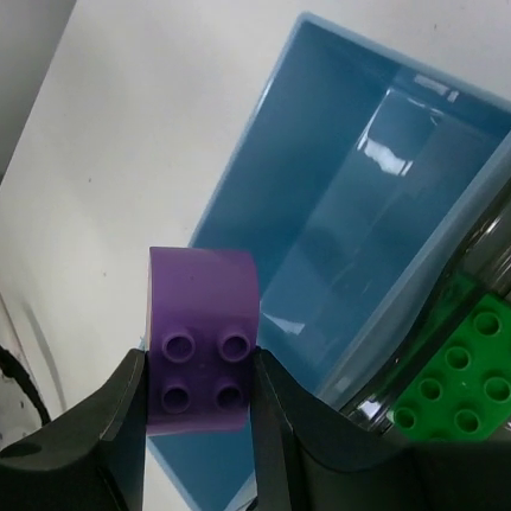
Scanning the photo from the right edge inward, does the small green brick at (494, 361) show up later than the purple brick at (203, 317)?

No

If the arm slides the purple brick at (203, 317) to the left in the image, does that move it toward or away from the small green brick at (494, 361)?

Away from

